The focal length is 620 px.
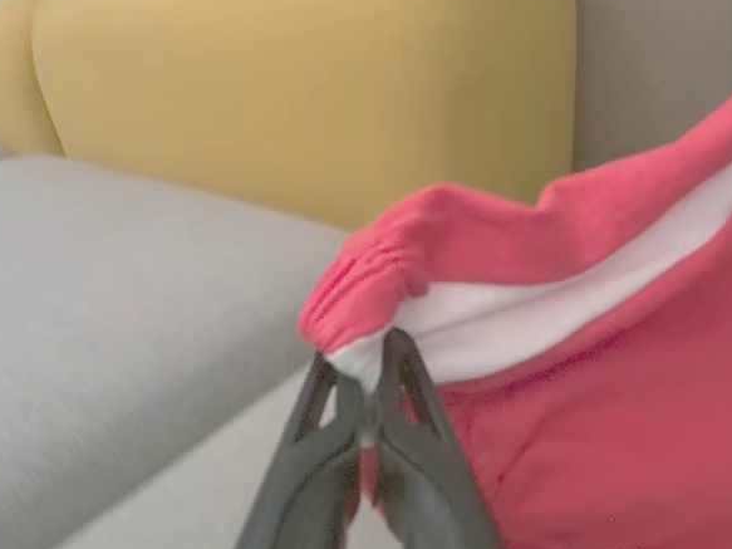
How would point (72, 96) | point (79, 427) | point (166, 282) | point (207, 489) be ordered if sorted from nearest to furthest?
1. point (207, 489)
2. point (79, 427)
3. point (166, 282)
4. point (72, 96)

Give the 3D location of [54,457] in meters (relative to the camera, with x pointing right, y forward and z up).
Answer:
(-0.239, 0.464, -0.141)

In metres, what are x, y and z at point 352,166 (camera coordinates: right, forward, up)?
(-0.017, 0.785, 0.136)

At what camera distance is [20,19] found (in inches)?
54.09

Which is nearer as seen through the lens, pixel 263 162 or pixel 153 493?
pixel 153 493

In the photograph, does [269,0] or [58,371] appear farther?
[269,0]

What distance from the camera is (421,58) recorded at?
2.197 ft

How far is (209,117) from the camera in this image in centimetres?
95.7

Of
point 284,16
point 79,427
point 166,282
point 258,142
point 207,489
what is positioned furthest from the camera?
point 258,142

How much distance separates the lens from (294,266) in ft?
2.154

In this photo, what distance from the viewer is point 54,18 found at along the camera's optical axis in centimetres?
124.8

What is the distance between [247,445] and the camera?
377mm

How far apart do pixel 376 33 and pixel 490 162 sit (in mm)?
197

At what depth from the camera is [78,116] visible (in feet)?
4.244

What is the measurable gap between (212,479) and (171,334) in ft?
0.753

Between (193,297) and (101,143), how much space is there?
2.661ft

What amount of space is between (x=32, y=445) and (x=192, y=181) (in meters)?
0.673

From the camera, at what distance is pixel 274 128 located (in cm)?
85.9

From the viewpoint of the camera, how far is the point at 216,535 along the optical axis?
310mm

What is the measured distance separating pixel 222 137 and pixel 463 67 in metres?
0.430

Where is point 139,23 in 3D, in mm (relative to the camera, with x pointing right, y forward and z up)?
(-369, 1013, 411)

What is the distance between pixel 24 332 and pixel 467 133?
50.5cm
